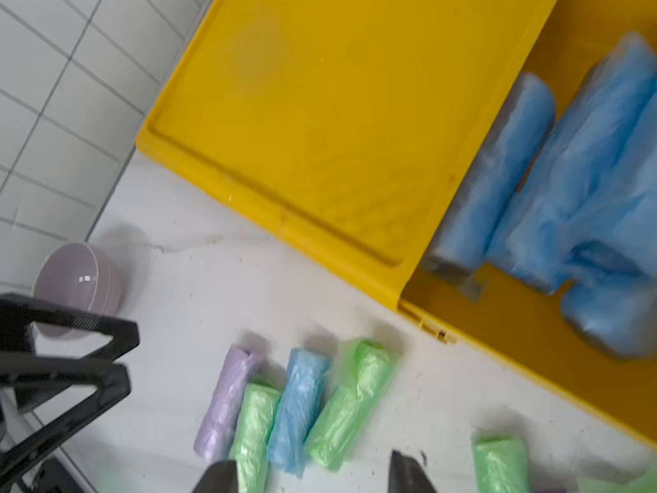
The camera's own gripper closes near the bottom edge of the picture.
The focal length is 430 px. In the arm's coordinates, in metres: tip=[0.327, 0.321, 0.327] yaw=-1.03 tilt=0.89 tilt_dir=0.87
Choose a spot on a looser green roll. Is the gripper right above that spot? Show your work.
Looser green roll: at (501, 460)
Where the gripper would land: (449, 434)
Offset right in the picture ~ 0.040 m
Offset up in the picture ~ -0.016 m
Picture right, in the arm's axes = (cos(yaw), sin(yaw)) = (cos(-1.03), sin(-1.03)) = (0.515, -0.857)
Picture up, in the arm's axes = (-sin(yaw), cos(yaw)) = (0.857, 0.515)
Move = offset right * picture right + offset up * picture up = 0.040 * (0.515, -0.857) + (-0.016) * (0.857, 0.515) = (0.007, -0.043) m
Target = tip + move = (0.327, 0.321) + (0.007, -0.043) = (0.334, 0.278) m
Length of the move = sqrt(0.007**2 + (-0.043)**2) = 0.044 m
Lined up (within 0.02 m)? 0.044 >= 0.02, so no
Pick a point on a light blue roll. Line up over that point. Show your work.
Light blue roll: at (527, 249)
Where the gripper would land: (449, 434)
Offset right in the picture ~ 0.062 m
Offset up in the picture ~ 0.082 m
Picture right, in the arm's axes = (cos(yaw), sin(yaw)) = (cos(-1.03), sin(-1.03)) = (0.515, -0.857)
Picture up, in the arm's axes = (-sin(yaw), cos(yaw)) = (0.857, 0.515)
Move = offset right * picture right + offset up * picture up = 0.062 * (0.515, -0.857) + 0.082 * (0.857, 0.515) = (0.102, -0.011) m
Target = tip + move = (0.327, 0.321) + (0.102, -0.011) = (0.429, 0.310) m
Length of the move = sqrt(0.102**2 + (-0.011)**2) = 0.103 m
Lined up already (within 0.02 m)? 0.103 >= 0.02, so no
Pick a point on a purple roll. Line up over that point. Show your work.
Purple roll: at (218, 429)
Where the gripper would land: (449, 434)
Offset right in the picture ~ -0.217 m
Offset up in the picture ~ 0.001 m
Picture right, in the arm's axes = (cos(yaw), sin(yaw)) = (cos(-1.03), sin(-1.03)) = (0.515, -0.857)
Picture up, in the arm's axes = (-sin(yaw), cos(yaw)) = (0.857, 0.515)
Move = offset right * picture right + offset up * picture up = -0.217 * (0.515, -0.857) + 0.001 * (0.857, 0.515) = (-0.111, 0.186) m
Target = tip + move = (0.327, 0.321) + (-0.111, 0.186) = (0.216, 0.507) m
Length of the move = sqrt((-0.111)**2 + 0.186**2) = 0.217 m
Lined up already (within 0.02 m)? 0.217 >= 0.02, so no
